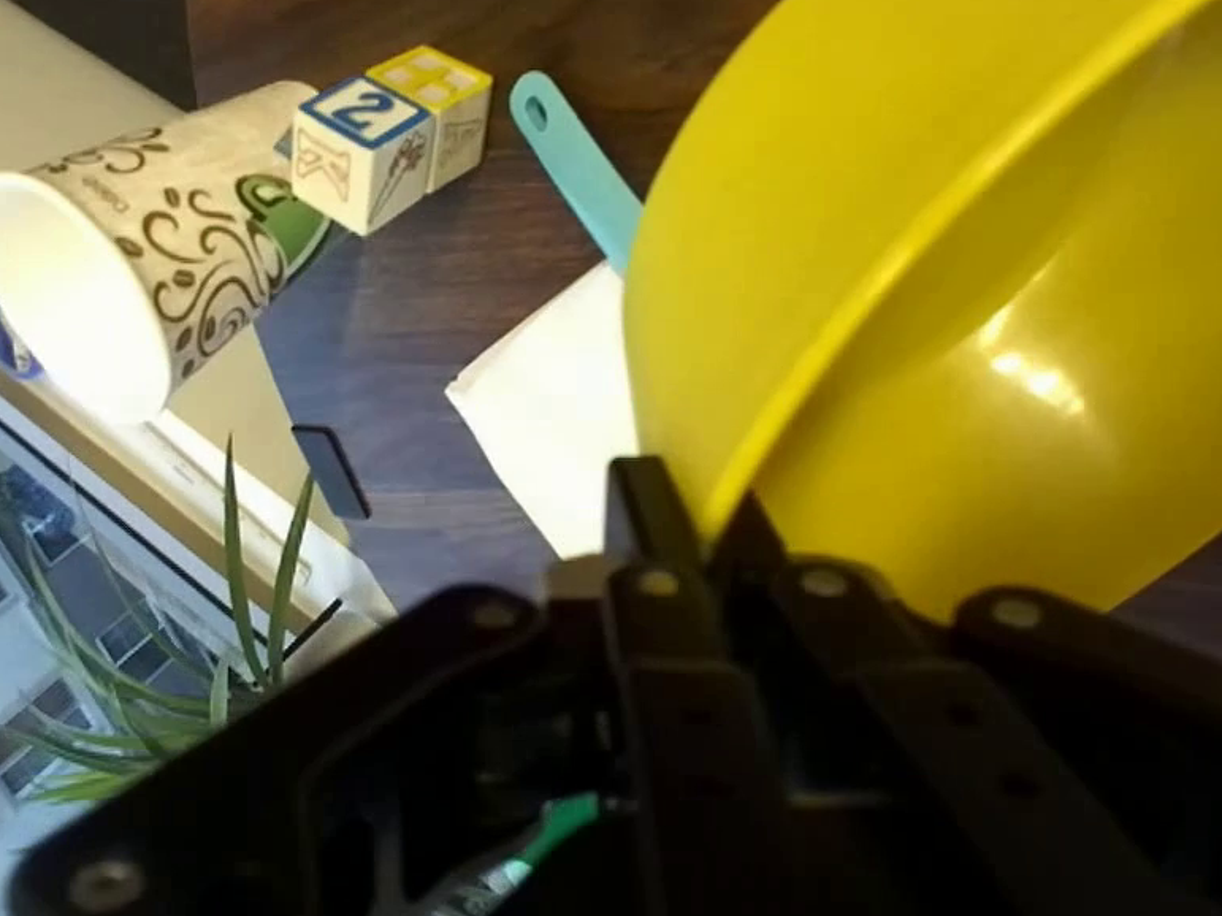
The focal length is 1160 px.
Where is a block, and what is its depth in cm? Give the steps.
Position in the image: (425, 76)
Edges: (414, 47), (475, 165)
Span in the image = √((475 - 414)² + (165 - 47)²) = 133 px
Physical span ≈ 4.1 cm
Depth = focal length · physical span / span in the image = 1160 · 4.1 / 133 = 35.8 cm
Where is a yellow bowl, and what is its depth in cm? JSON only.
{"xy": [1045, 270], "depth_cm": 22.3}
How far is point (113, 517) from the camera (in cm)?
113.8
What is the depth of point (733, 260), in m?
0.145
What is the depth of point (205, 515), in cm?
108.3
